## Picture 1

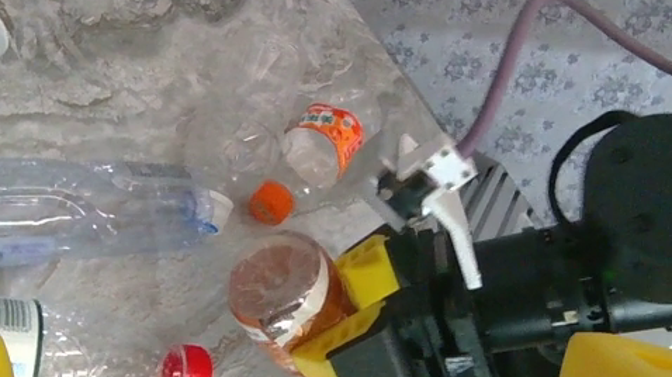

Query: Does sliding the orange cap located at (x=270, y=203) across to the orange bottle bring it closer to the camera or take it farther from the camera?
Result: closer
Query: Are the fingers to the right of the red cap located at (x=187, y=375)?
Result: yep
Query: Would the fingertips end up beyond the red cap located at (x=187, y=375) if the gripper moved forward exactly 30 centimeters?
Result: yep
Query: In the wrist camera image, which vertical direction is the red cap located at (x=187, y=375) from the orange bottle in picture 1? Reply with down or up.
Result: down
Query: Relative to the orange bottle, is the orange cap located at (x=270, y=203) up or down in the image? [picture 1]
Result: up
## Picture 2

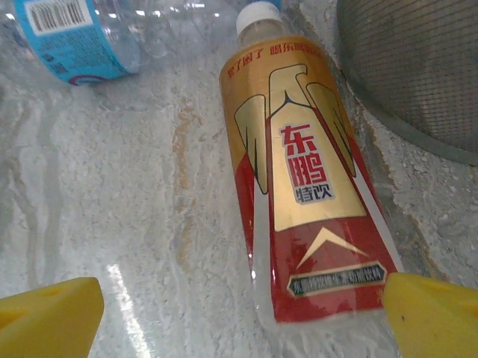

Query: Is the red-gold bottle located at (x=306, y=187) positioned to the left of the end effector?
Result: nope
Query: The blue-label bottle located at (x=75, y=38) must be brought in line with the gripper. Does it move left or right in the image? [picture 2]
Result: right
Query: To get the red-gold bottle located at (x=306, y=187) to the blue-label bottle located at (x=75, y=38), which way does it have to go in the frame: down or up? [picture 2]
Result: up
